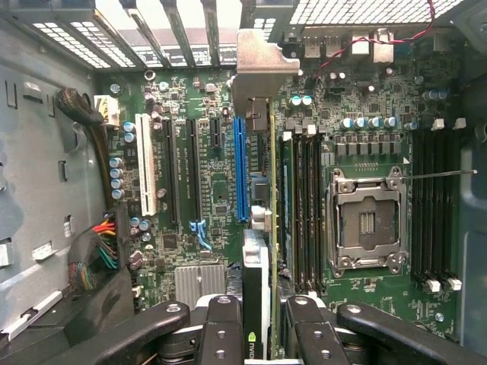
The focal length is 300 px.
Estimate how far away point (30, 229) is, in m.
0.167
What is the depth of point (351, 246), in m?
0.276
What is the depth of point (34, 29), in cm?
16.6
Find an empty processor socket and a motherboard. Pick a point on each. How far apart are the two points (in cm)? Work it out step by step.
Empty processor socket: at (365, 220), depth ~ 27.6 cm
Motherboard: at (206, 190), depth ~ 26.8 cm
Difference across the image ~ 14.8 cm
Depth difference = 27.6 - 26.8 = 0.8 cm
Total distance = sqrt(difference across the image**2 + depth difference**2) = sqrt(14.8**2 + 0.8**2) = 14.8 cm
